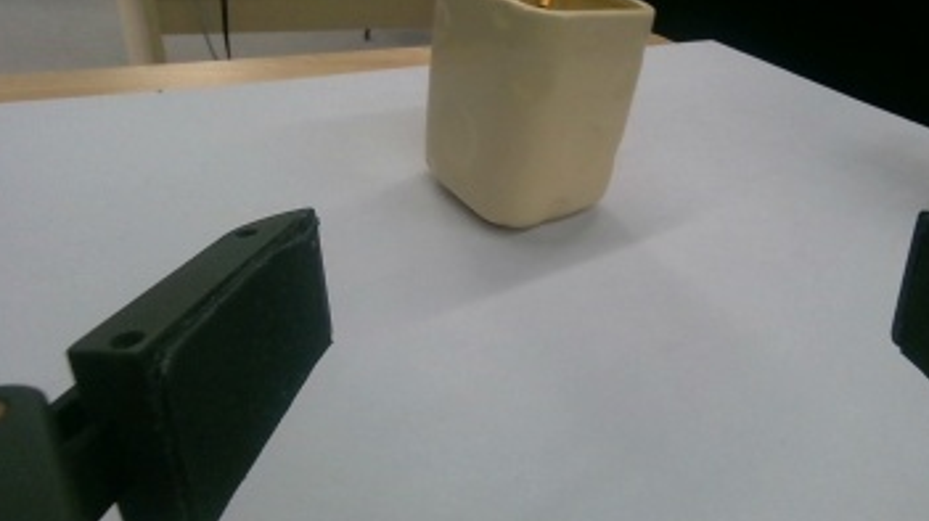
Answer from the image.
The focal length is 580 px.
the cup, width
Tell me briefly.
Edge to edge, the cup spans 0.098 m.
